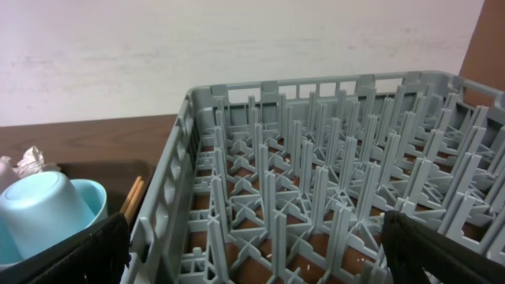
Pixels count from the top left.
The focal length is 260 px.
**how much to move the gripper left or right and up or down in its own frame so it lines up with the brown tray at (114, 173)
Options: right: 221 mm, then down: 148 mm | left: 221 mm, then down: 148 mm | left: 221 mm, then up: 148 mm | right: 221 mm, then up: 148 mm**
left: 221 mm, then down: 148 mm

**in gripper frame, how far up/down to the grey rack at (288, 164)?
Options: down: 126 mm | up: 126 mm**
down: 126 mm

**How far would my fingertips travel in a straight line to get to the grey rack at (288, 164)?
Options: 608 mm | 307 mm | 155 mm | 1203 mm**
307 mm

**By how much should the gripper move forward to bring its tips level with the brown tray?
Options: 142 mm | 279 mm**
279 mm

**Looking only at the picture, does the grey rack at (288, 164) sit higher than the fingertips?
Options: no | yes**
yes

